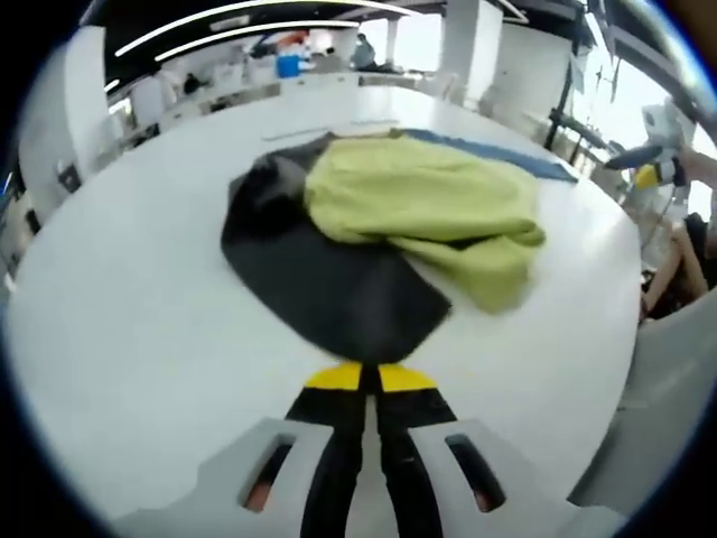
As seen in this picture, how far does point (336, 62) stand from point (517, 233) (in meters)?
4.400

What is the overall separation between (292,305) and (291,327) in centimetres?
1.5

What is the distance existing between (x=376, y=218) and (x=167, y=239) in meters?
0.213

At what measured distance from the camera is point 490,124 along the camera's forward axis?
0.561 m

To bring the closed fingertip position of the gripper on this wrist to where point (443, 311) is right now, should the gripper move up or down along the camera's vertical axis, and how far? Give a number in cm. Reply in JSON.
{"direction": "up", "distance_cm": 2.0}

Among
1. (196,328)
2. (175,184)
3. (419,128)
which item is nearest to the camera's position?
(196,328)

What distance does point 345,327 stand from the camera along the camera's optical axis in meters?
0.135

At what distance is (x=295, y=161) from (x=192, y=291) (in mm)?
193

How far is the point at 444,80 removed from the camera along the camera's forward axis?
1.813 metres

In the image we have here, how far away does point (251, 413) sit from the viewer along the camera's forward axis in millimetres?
98

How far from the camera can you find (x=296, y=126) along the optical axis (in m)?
0.394

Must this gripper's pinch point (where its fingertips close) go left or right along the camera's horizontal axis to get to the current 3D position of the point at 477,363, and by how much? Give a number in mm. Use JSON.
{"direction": "right", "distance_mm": 69}

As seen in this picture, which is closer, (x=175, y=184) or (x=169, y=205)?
(x=169, y=205)

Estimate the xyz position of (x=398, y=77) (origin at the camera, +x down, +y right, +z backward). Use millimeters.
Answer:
(-2076, 341, -2050)

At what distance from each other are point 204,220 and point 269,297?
133 millimetres

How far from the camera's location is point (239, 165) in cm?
28.0

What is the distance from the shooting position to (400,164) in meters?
0.268

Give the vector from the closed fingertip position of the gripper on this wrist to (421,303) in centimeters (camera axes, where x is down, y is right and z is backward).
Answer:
(-2.5, 3.7, -2.3)

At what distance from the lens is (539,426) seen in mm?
90

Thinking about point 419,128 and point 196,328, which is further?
point 419,128

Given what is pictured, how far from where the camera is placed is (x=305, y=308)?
5.61 inches

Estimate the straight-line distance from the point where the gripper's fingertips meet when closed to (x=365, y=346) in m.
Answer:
0.005

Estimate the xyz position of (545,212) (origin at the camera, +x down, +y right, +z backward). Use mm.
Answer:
(-68, 234, -246)

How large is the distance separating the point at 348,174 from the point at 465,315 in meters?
0.167

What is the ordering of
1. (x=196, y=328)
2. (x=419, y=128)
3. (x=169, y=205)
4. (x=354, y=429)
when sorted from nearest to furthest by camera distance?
(x=354, y=429) → (x=196, y=328) → (x=169, y=205) → (x=419, y=128)

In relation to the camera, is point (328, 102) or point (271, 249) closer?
point (271, 249)

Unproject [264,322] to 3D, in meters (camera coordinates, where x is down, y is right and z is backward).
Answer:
(0.036, -0.064, -0.136)
